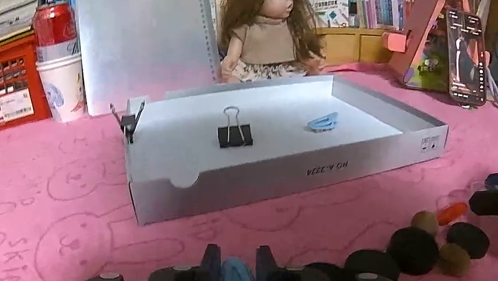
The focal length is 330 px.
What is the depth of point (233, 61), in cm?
53.1
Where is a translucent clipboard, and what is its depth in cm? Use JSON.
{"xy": [143, 14], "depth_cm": 47.7}
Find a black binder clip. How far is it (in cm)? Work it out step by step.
Position in the image: (233, 135)
Opposite edges: (218, 128), (249, 125)
Apparent span = √((249 − 218)² + (128 − 125)²) = 31 px
Actual span ≈ 3.2 cm
Depth = focal length × actual span / apparent span = 330 × 3.2 / 31 = 34.1 cm
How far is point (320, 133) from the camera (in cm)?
35.5
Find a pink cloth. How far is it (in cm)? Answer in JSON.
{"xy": [2, 220], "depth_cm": 23.1}
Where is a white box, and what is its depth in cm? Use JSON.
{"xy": [302, 163], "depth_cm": 24.4}
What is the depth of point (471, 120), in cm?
40.6
